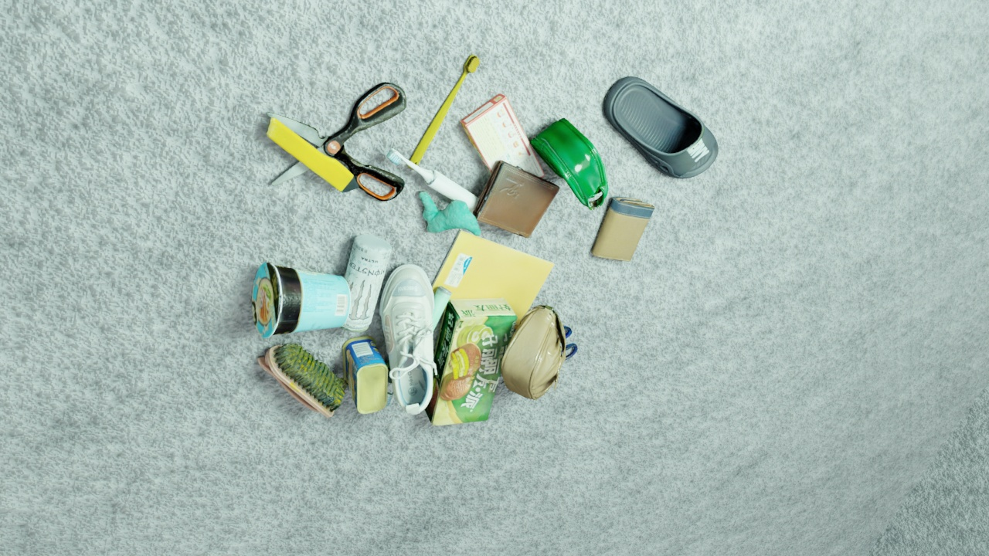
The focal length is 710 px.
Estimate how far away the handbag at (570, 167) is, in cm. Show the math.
Edge pixels: (545, 127), (606, 195)
True size parallel to the image plane ≈ 14.4 cm
Apparent size = √((606 − 545)² + (195 − 127)²) = 91 px
Distance = focal length × true size ÷ apparent size = 710 × 14.4 ÷ 91 = 112.4 cm
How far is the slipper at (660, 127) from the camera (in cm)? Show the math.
Edge pixels: (606, 92), (710, 166)
True size parallel to the image plane ≈ 21.5 cm
Apparent size = √((710 − 606)² + (166 − 92)²) = 128 px
Distance = focal length × true size ÷ apparent size = 710 × 21.5 ÷ 128 = 119.3 cm
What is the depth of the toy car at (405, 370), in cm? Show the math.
Edge pixels: (389, 371), (435, 364)
True size parallel to the image plane ≈ 8.1 cm
Apparent size = √((435 − 389)² + (371 − 364)²) = 47 px
Distance = focal length × true size ÷ apparent size = 710 × 8.1 ÷ 47 = 122.4 cm
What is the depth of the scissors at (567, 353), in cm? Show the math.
Edge pixels: (504, 383), (571, 328)
True size parallel to the image plane ≈ 16.8 cm
Apparent size = √((571 − 504)² + (383 − 328)²) = 87 px
Distance = focal length × true size ÷ apparent size = 710 × 16.8 ÷ 87 = 137.1 cm
